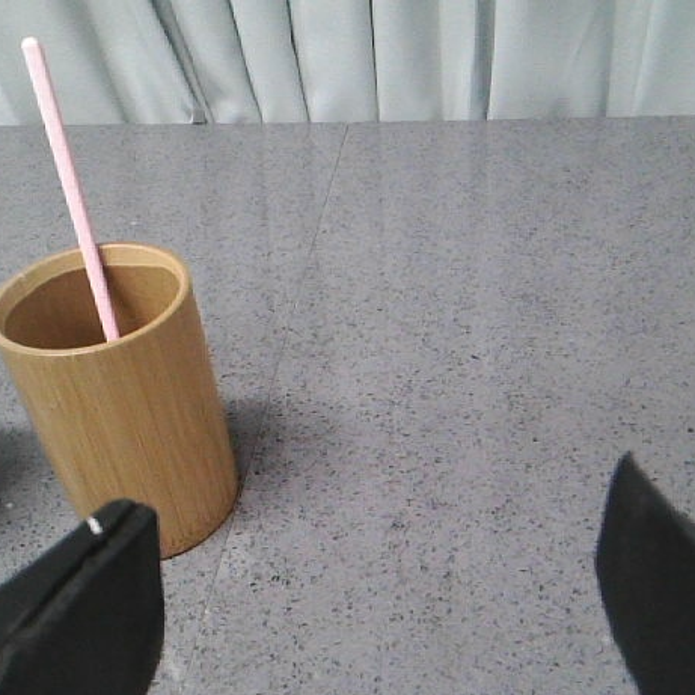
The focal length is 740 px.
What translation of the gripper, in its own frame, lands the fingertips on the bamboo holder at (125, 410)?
0.099 m to the left, then 0.060 m down, then 0.174 m forward

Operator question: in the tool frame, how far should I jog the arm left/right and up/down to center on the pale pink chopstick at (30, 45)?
0.140 m to the left, then 0.078 m up

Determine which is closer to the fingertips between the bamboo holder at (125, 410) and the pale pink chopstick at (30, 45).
The bamboo holder

